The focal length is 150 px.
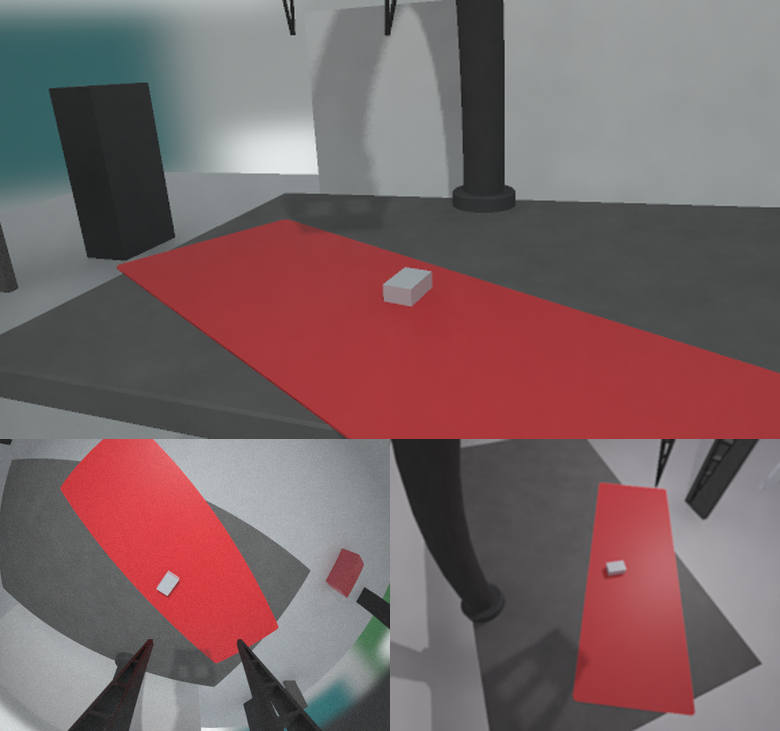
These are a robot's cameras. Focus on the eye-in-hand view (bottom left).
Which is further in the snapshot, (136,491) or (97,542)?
(97,542)

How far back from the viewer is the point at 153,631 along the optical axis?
382mm

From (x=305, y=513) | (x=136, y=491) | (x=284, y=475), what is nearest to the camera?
(x=136, y=491)

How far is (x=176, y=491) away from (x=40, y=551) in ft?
1.33

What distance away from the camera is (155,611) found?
35.6 centimetres

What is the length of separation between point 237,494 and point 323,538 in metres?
1.03

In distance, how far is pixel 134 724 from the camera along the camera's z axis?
368mm

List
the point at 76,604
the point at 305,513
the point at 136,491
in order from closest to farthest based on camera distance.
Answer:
the point at 136,491
the point at 76,604
the point at 305,513

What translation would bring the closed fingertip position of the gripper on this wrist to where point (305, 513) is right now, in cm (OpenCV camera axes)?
(100.7, -70.4, 95.3)

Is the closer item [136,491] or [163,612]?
[136,491]

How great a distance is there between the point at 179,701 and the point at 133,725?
238 mm

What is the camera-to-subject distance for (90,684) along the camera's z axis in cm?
41.5

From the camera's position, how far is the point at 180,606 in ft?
1.15

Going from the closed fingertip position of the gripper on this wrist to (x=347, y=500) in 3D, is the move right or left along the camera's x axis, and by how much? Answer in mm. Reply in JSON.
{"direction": "right", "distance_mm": 1759}

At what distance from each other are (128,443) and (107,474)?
0.262 feet

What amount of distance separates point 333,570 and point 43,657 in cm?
244.0

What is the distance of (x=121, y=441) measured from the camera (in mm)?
191

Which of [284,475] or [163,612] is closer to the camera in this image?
[163,612]

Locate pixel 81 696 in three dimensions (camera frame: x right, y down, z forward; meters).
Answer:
(-0.417, 0.408, 0.352)

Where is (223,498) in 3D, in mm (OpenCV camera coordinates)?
(213, -647, 1026)

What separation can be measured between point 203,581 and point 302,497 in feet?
4.60

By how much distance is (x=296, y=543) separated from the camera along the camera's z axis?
1182 mm

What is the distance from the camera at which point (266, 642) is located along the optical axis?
1.66 metres

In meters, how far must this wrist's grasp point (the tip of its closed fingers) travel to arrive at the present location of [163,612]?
0.26

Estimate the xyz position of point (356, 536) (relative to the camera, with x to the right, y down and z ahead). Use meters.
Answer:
(2.059, -0.627, 1.127)

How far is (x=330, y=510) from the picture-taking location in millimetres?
1028
